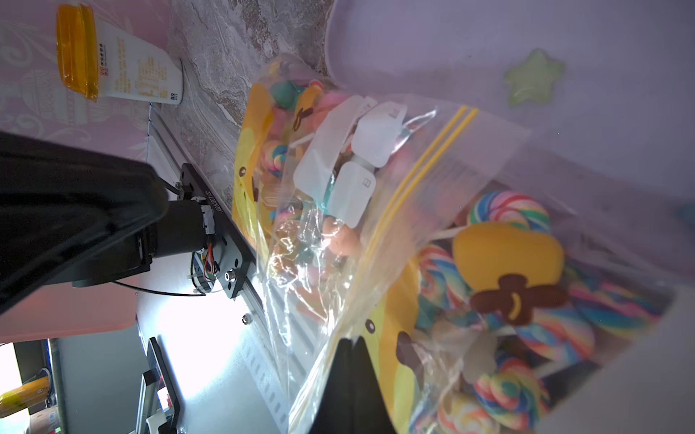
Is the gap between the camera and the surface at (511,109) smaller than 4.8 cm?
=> no
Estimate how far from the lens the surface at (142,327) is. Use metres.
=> Maybe 0.645 m.
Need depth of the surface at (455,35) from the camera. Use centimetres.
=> Around 12.6 cm.
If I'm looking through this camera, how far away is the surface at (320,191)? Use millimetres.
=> That's 126 mm.
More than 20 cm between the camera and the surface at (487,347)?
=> no
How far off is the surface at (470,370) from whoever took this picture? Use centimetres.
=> Around 10.5 cm.
